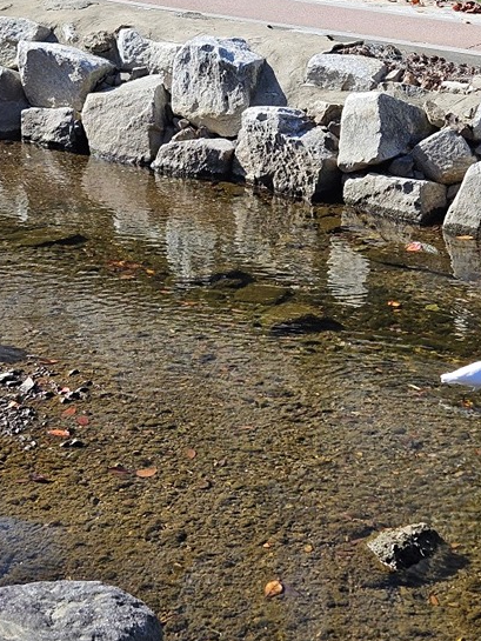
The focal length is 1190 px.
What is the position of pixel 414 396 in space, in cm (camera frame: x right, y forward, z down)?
(89, 613, 39)

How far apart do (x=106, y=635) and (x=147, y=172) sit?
23.2ft

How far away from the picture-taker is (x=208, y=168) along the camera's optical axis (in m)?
9.92

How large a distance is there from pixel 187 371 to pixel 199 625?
86.5 inches

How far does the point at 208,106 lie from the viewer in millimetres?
9921

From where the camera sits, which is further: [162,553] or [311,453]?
[311,453]

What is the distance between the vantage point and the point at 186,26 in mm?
10861

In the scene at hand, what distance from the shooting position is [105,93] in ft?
34.4

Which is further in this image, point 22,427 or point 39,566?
point 22,427

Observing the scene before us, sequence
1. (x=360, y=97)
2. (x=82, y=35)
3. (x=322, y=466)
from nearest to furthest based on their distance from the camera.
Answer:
(x=322, y=466), (x=360, y=97), (x=82, y=35)

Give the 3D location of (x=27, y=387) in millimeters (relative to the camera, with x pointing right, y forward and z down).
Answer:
(-1079, 6039, 340)

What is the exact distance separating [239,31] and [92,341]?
4.90m

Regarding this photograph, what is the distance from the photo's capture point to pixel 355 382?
626cm

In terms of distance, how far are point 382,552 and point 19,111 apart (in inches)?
301

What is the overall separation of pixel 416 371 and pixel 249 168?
3.68 m

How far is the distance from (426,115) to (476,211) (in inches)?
40.4

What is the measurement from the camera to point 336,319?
280 inches

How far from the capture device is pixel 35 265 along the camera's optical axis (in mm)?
7858

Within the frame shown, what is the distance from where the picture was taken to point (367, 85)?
9.62m

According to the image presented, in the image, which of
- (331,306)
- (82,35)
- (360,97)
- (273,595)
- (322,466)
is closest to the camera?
(273,595)

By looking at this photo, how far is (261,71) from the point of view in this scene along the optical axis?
32.6ft

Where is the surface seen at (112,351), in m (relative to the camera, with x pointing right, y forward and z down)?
(-0.70, 6.54, 0.17)
